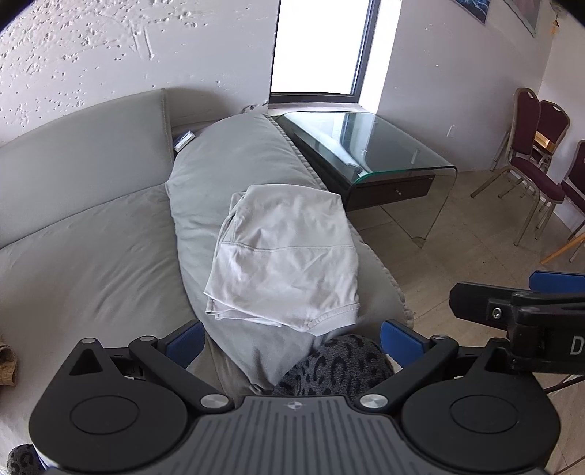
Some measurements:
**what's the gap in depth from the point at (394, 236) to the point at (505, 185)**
25.5 inches

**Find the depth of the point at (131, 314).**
14.4 inches

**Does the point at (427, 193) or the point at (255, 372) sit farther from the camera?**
The point at (427, 193)

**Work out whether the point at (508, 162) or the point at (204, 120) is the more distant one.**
The point at (508, 162)

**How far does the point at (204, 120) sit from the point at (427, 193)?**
32.5 inches

